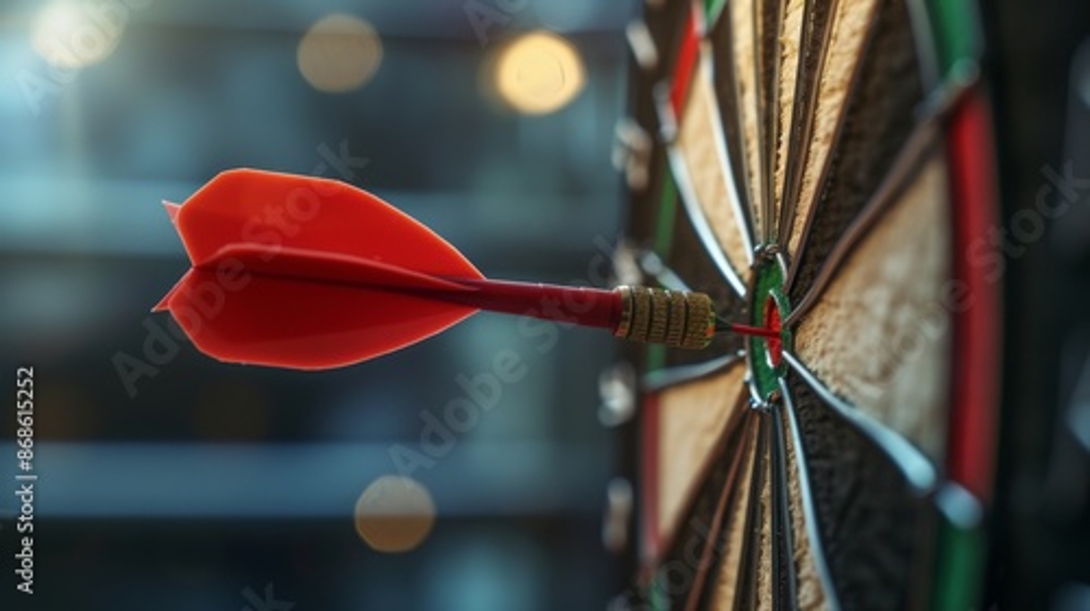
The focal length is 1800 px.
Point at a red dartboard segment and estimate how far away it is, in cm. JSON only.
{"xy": [973, 302], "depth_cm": 31.4}
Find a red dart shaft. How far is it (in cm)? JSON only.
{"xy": [541, 302], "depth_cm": 38.4}
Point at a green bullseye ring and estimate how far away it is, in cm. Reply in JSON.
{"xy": [768, 317], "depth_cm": 40.1}
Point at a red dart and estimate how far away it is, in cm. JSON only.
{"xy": [365, 280], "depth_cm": 38.1}
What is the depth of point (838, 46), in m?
0.368
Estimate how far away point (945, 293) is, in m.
0.320
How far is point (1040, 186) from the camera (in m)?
0.304
